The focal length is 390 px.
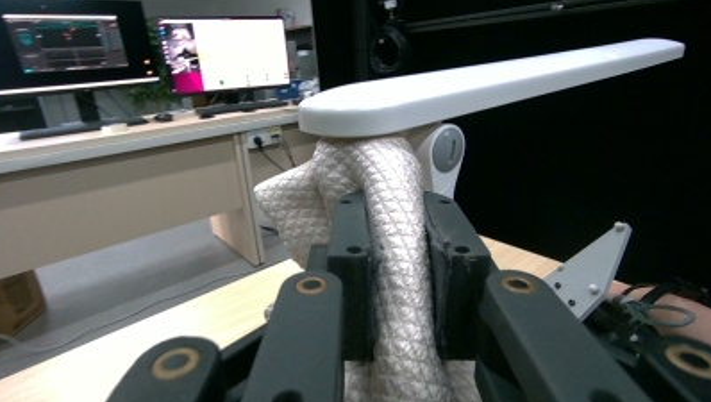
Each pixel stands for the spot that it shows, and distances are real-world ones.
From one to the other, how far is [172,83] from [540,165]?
1.659 m

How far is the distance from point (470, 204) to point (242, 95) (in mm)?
1328

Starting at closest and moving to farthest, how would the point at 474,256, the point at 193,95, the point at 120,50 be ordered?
1. the point at 474,256
2. the point at 120,50
3. the point at 193,95

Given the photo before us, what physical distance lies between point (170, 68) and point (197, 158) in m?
0.533

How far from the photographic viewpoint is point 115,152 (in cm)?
142.4

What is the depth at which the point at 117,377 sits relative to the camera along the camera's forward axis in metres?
0.434

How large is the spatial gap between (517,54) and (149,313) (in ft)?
5.650

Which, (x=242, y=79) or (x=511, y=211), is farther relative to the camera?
(x=242, y=79)

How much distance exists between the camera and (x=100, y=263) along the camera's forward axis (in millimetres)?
2096

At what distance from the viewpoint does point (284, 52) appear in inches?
80.33

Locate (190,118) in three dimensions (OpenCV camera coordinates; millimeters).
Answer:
(-714, -356, 1680)

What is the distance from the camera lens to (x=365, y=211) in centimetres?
9.5

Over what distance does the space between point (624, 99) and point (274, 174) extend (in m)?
1.404

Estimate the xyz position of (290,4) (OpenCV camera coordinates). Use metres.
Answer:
(-0.986, -2.984, 5.847)

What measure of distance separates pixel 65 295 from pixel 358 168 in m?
2.223

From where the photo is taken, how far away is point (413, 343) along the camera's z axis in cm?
8.2

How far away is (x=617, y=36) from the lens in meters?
0.995

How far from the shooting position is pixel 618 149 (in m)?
1.065

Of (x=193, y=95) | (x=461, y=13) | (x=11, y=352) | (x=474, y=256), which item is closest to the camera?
(x=474, y=256)

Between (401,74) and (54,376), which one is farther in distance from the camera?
(401,74)

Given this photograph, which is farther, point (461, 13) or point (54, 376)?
point (461, 13)

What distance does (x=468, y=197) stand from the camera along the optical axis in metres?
1.468

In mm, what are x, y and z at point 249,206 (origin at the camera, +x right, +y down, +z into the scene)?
(-499, 25, 1835)
